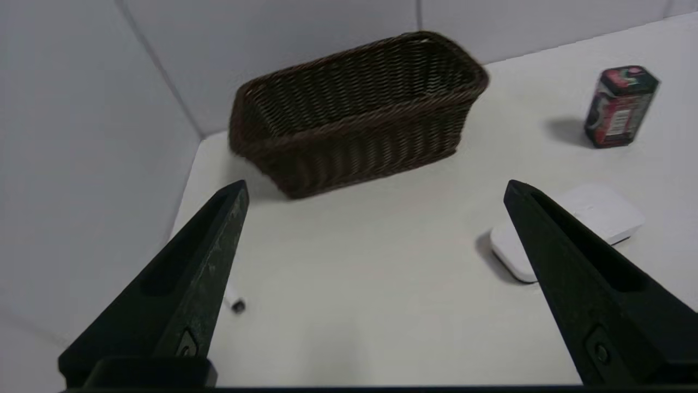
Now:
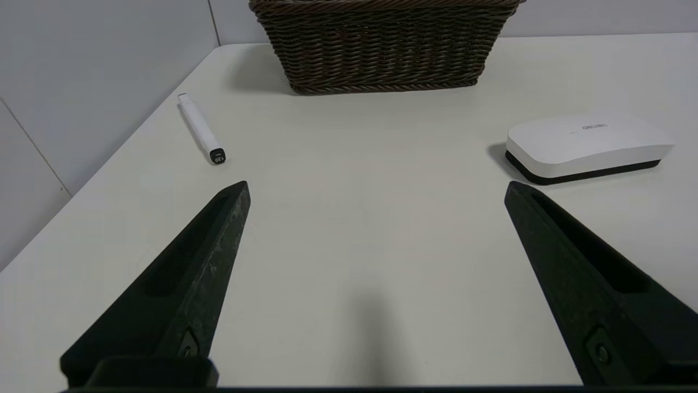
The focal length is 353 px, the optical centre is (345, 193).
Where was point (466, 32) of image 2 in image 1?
[436, 124]
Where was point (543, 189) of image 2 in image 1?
[534, 286]
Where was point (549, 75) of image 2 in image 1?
[522, 121]
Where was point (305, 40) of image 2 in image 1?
[289, 164]
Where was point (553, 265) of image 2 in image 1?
on the gripper
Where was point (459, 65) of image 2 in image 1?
[436, 146]
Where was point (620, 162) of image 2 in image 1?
hidden
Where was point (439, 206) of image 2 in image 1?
[446, 324]
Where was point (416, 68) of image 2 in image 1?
[396, 157]
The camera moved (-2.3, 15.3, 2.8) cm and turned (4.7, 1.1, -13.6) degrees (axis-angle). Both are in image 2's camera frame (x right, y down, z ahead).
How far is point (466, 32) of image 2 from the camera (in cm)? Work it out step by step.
Match in image 1: (436, 124)
Lens distortion: small
Corrected for the turn = (436, 124) rotated by (-4.7, -1.1, 13.6) degrees = (438, 176)
Parallax in y = 176 − 32 = 144 px
Pixels from centre = 176 − 193 = -17 px
Depth = (focal length × move down − pixels from centre × move ahead) / parallax = (353 × 15.3 − (-17) × 2.8) / 144 = (5400.9 − (-47.6)) / 144 = 5448.5 / 144 = 37.8 cm
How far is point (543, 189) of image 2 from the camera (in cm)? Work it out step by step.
Match in image 1: (534, 286)
Lens distortion: small
Corrected for the turn = (534, 286) rotated by (-4.7, -1.1, 13.6) degrees = (500, 359)
Parallax in y = 359 − 189 = 170 px
Pixels from centre = 359 − 193 = 166 px
Depth = (focal length × move down − pixels from centre × move ahead) / parallax = (353 × 15.3 − 166 × 2.8) / 170 = (5400.9 − 464.8) / 170 = 4936.1 / 170 = 29.0 cm
